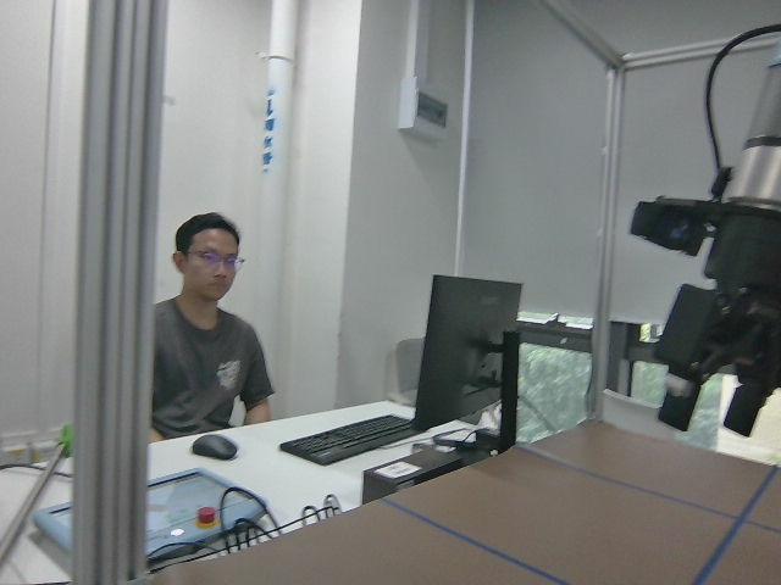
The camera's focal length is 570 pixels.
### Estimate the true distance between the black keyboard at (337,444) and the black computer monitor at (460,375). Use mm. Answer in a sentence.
The actual distance between the black keyboard at (337,444) and the black computer monitor at (460,375) is close to 360 millimeters.

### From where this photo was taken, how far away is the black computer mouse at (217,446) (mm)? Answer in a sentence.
The distance from the camera to the black computer mouse at (217,446) is 1246 millimeters.

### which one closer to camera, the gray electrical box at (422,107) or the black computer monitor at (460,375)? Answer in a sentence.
From the camera's viewpoint, the closer of the gray electrical box at (422,107) and the black computer monitor at (460,375) is the black computer monitor.

